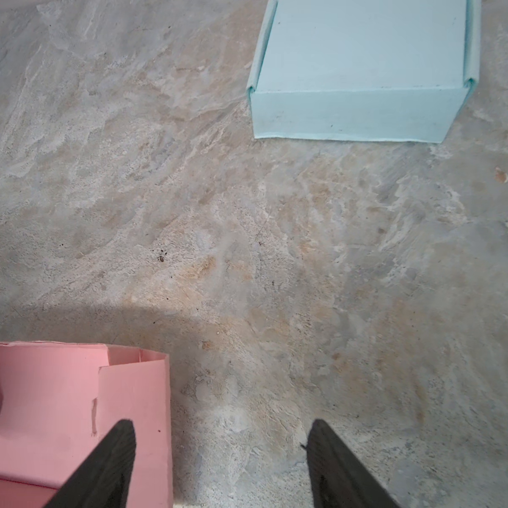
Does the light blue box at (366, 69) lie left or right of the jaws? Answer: I'm going with right.
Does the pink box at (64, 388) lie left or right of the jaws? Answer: I'm going with left.
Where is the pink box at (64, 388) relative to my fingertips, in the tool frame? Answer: Using the gripper's own axes, the move from the fingertips to the pink box at (64, 388) is 0.116 m left, 0.090 m down and 0.103 m forward.
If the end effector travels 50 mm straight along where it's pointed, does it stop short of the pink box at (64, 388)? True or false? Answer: true
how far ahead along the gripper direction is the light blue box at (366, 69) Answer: About 0.187 m, forward only.
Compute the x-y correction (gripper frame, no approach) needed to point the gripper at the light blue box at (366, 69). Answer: The gripper should go 0.115 m right and 0.118 m up.
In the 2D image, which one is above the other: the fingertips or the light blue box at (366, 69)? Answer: In the 2D image, the light blue box at (366, 69) is above the fingertips.
